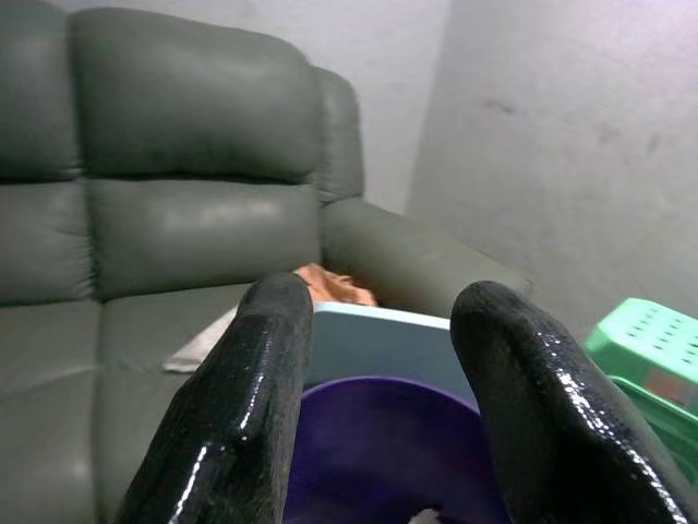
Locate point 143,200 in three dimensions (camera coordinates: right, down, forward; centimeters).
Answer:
(-44.2, -13.4, 92.5)

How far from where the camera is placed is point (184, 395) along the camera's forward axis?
62 millimetres

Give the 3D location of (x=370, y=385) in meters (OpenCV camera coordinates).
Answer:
(0.021, 0.143, 0.513)

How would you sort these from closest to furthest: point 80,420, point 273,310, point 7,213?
point 273,310, point 80,420, point 7,213

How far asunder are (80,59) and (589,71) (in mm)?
1135

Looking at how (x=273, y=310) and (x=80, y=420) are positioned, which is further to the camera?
(x=80, y=420)

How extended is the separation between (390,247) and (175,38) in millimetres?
641

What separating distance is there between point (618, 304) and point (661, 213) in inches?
8.80

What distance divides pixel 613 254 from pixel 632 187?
0.521 ft

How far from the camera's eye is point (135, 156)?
35.92 inches

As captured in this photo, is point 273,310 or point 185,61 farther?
point 185,61

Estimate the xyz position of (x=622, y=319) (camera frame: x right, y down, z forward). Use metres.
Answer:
(0.482, 0.099, 0.779)

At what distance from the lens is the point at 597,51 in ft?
3.402

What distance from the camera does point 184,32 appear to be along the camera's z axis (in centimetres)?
94.3

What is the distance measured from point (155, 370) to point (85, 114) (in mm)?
539

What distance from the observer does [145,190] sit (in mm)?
934

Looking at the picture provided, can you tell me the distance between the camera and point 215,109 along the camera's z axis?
3.080ft

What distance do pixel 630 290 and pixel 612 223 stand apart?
16.2 centimetres

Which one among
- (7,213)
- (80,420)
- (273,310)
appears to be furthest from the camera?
(7,213)

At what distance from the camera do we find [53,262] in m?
0.857

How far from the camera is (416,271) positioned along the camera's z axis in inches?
35.86

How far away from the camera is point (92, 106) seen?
2.852 ft

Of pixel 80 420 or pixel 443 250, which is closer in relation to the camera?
pixel 80 420
